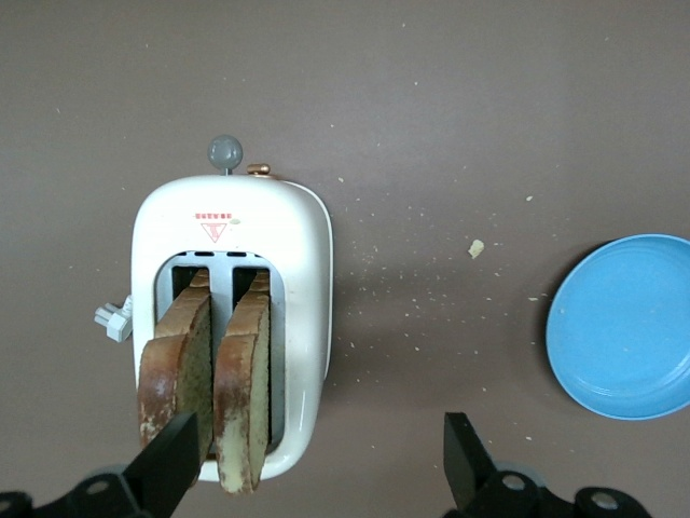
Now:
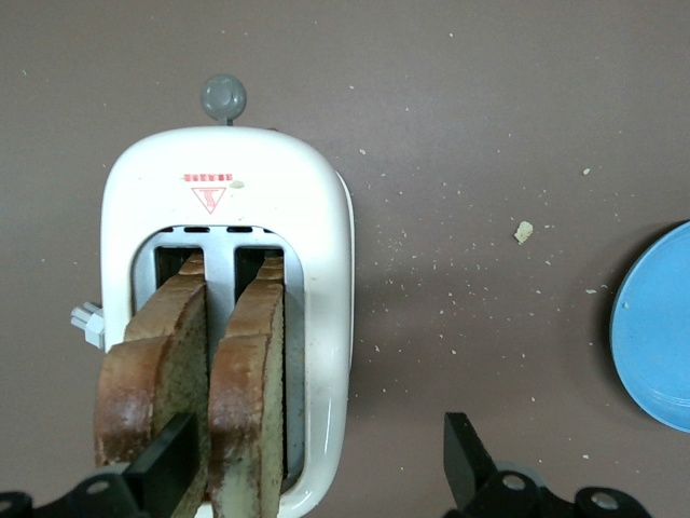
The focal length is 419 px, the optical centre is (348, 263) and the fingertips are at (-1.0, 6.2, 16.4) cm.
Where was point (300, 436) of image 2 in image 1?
[281, 411]
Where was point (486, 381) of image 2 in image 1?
[445, 374]
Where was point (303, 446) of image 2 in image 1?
[283, 418]
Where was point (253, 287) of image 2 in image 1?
[247, 298]
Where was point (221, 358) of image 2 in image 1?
[223, 350]
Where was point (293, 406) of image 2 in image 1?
[276, 387]
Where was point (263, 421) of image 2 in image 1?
[251, 394]
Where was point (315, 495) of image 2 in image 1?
[292, 457]
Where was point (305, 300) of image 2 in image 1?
[285, 308]
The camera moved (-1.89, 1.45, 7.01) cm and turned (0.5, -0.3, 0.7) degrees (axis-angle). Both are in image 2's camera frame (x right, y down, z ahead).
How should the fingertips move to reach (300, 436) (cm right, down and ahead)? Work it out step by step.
Same point in image 1: (281, 411)
Lens distortion: small
Corrected for the turn = (281, 411) rotated by (-0.5, 0.3, -0.7) degrees = (285, 416)
Shift in y = 416 - 436 = -20 px
Pixels from centre = 416 - 263 = 153 px
Depth = (focal length × move down - pixels from centre × move ahead) / shift = (419 × 1.45 - 153 × 7.01) / (-20) = (607.55 - 1072.53) / (-20) = -464.98 / (-20) = 23.2 cm
Right of the camera = (x - centre x) × depth / focal length = (300 - 348) × 23.2 / 419 = -2.7 cm
Down from the camera = (y - centre y) × depth / focal length = (436 - 263) × 23.2 / 419 = 9.6 cm
Offset = (right, down, depth) - fingertips = (-2.7, 9.6, 23.2) - (-1.0, 6.2, 16.4) = (-1.7, 3.4, 6.8) cm
Between the fingers? no
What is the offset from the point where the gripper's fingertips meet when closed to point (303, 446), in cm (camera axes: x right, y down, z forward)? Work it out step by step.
Same point in image 1: (283, 418)
Lens distortion: small
Corrected for the turn = (283, 418) rotated by (-0.5, 0.3, -0.7) degrees = (287, 423)
Shift in y = 423 - 446 = -23 px
Pixels from centre = 423 - 263 = 160 px
Depth = (focal length × move down - pixels from centre × move ahead) / shift = (419 × 1.45 - 160 × 7.01) / (-23) = (607.55 - 1121.6) / (-23) = -514.05 / (-23) = 22.3 cm
Right of the camera = (x - centre x) × depth / focal length = (303 - 348) × 22.3 / 419 = -2.4 cm
Down from the camera = (y - centre y) × depth / focal length = (446 - 263) × 22.3 / 419 = 9.7 cm
Offset = (right, down, depth) - fingertips = (-2.4, 9.7, 22.3) - (-1.0, 6.2, 16.4) = (-1.4, 3.5, 5.9) cm
Between the fingers? no
